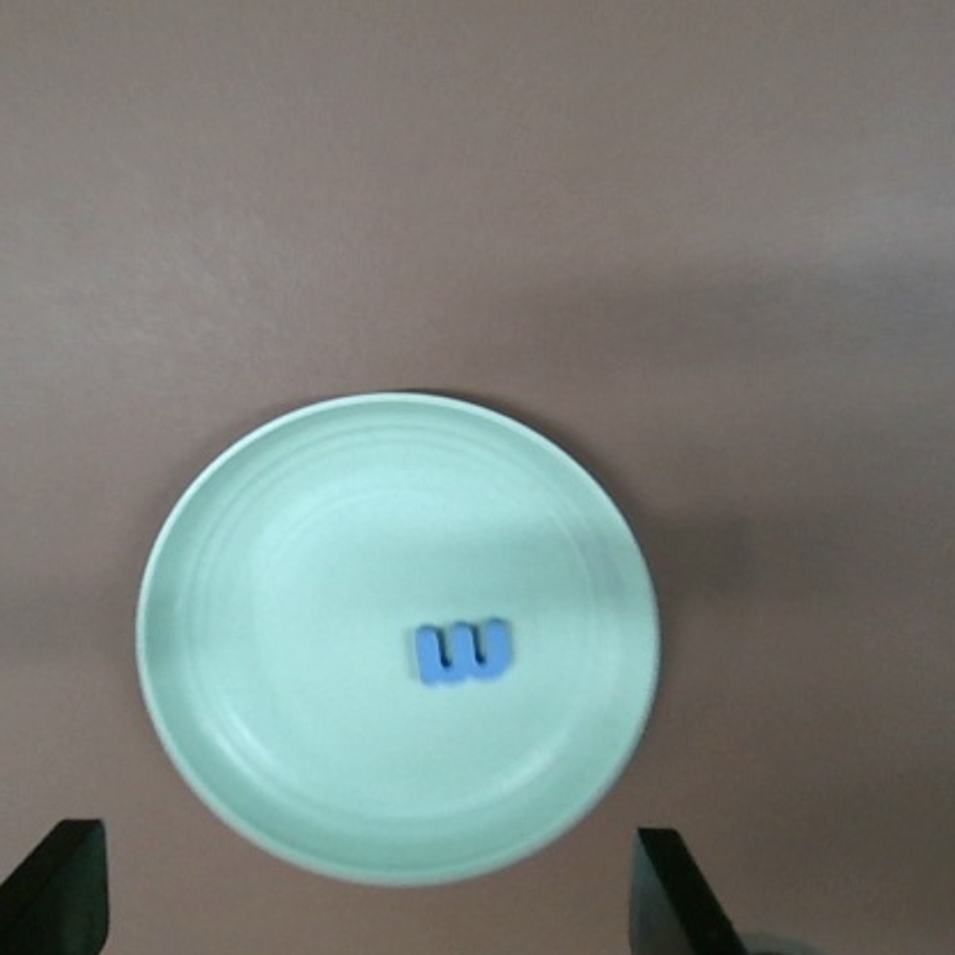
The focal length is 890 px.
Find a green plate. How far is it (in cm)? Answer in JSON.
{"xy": [398, 639], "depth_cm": 36.0}
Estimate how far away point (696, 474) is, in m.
0.35
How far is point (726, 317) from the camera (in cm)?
33.3
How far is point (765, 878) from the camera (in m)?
0.39
